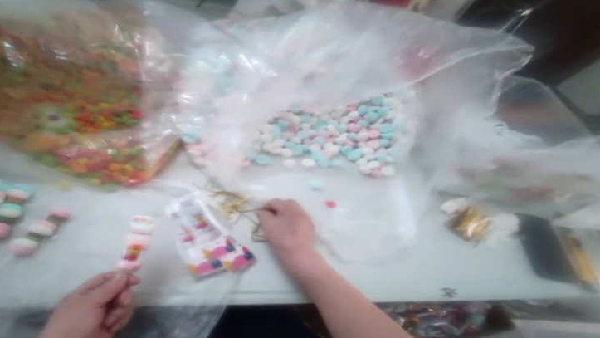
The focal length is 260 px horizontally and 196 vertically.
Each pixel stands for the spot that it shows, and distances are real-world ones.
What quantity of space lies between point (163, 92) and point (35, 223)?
14.27 inches

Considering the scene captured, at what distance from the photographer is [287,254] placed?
360mm

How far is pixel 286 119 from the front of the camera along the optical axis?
574mm

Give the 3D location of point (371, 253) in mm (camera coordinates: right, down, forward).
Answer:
(115, 187, 462)

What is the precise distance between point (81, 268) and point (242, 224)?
0.785ft

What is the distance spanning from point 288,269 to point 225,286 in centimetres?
9.5

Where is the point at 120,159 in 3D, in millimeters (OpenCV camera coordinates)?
(-293, -23, 386)

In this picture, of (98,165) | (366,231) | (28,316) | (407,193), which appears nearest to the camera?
(28,316)

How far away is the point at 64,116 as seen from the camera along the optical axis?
0.440m

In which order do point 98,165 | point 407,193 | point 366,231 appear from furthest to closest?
point 407,193
point 366,231
point 98,165

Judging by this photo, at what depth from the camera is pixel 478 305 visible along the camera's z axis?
76.7cm

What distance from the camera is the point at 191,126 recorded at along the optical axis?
0.460 meters

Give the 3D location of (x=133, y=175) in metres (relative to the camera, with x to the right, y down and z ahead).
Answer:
(-0.274, 0.012, 0.393)

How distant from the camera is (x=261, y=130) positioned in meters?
0.532

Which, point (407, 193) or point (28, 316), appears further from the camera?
point (407, 193)

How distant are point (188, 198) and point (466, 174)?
1.786 ft

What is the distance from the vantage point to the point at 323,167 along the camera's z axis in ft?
1.870

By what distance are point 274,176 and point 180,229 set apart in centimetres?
22.0

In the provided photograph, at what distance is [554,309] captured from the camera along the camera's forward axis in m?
0.845

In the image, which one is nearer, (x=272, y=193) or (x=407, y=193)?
(x=272, y=193)

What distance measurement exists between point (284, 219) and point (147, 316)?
248mm

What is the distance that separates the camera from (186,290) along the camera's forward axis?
12.64 inches
